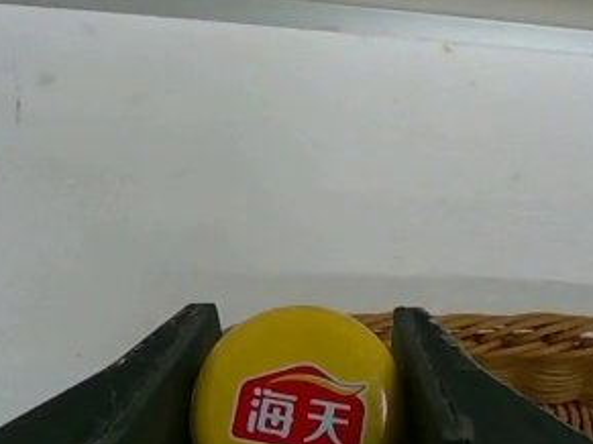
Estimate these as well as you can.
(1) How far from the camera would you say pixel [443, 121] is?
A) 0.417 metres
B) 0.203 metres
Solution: A
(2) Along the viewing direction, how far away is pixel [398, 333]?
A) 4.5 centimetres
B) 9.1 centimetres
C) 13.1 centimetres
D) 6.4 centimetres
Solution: C
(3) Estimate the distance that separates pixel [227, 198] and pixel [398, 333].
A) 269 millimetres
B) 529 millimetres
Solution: A
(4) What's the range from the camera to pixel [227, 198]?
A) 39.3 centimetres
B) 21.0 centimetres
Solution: A
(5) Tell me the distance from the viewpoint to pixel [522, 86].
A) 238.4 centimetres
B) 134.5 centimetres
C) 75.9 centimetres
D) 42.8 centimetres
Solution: D
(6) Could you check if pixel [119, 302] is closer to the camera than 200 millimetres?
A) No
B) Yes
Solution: A
